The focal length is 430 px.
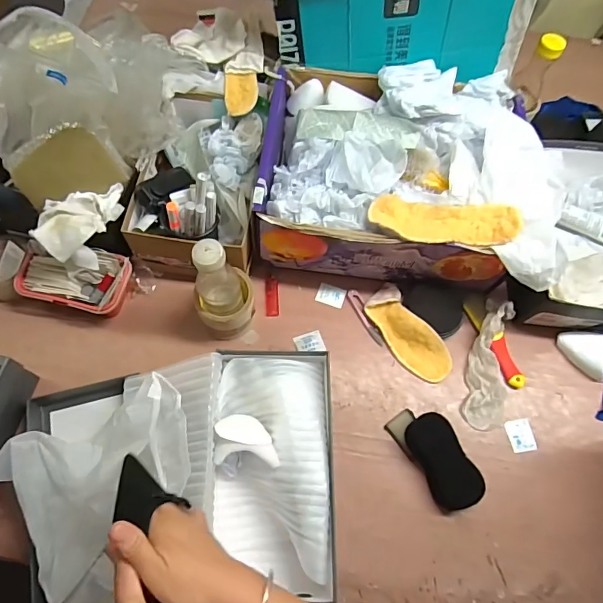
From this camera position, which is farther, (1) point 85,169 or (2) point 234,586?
(1) point 85,169

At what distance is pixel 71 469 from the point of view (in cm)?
52.0

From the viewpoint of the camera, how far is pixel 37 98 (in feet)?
1.861

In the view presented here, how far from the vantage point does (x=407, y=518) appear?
586mm

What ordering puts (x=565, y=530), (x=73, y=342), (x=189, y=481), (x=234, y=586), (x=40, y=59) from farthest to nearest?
1. (x=73, y=342)
2. (x=565, y=530)
3. (x=40, y=59)
4. (x=189, y=481)
5. (x=234, y=586)

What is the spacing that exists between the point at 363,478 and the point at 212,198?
0.449 metres

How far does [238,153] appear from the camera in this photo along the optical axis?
2.316 feet

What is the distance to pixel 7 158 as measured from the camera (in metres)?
0.609

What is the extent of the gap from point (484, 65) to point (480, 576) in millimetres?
738

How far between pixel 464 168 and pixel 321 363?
349mm

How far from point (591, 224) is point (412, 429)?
19.23 inches

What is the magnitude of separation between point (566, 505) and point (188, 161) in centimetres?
76.1

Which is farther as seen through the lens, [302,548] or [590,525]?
[590,525]

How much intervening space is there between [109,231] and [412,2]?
0.536 meters

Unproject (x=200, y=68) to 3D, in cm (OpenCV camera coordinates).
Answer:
(-17.3, -39.5, 73.8)

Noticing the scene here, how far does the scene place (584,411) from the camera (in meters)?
0.675

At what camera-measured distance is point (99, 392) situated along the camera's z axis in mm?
633

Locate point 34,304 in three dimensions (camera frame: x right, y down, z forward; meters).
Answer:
(-0.443, 0.006, 0.691)

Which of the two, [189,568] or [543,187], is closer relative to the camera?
[189,568]

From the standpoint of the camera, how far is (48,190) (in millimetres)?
638

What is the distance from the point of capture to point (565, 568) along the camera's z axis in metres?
0.581

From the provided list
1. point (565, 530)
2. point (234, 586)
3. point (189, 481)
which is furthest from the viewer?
point (565, 530)

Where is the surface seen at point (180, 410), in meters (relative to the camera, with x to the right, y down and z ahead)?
(-0.149, 0.134, 0.517)
